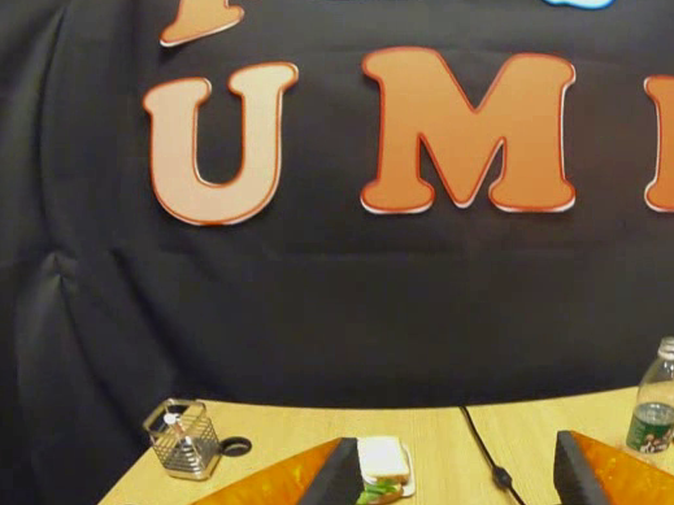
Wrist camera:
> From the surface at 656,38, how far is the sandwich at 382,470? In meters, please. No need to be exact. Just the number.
0.88
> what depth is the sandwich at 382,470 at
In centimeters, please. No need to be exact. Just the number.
38
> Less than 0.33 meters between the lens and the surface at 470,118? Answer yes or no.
no
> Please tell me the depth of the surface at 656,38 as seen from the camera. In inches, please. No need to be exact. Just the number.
19
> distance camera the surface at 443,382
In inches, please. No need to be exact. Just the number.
26
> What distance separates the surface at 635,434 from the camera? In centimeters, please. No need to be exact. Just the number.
34
